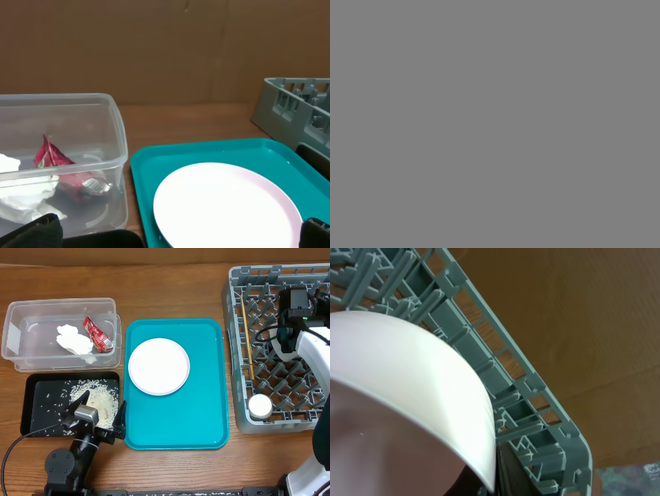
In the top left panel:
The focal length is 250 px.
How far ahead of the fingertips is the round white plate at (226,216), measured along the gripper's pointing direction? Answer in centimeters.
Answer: 17.6 cm
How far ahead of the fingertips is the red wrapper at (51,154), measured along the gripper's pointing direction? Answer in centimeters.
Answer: 23.3 cm
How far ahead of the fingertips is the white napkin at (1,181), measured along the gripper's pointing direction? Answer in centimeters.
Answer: 10.0 cm
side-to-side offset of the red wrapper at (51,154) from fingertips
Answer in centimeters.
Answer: left 18.4 cm
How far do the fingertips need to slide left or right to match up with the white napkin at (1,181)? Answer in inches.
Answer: left 5.9 in
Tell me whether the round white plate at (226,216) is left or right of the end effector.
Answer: right
